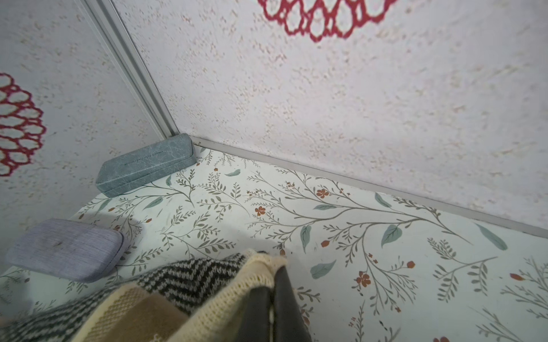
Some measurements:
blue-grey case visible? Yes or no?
Yes
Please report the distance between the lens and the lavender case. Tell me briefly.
Seen from the camera, the lavender case lies at a depth of 23.6 centimetres.
